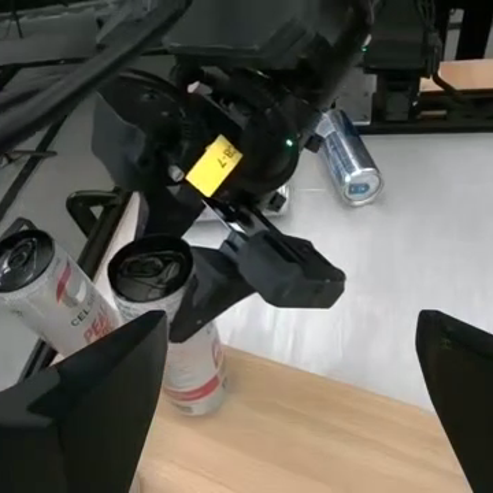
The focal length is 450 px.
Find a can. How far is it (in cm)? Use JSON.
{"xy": [32, 275], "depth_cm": 29.8}
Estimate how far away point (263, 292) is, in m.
0.202
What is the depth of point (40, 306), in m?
0.307
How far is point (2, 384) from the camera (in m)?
1.422
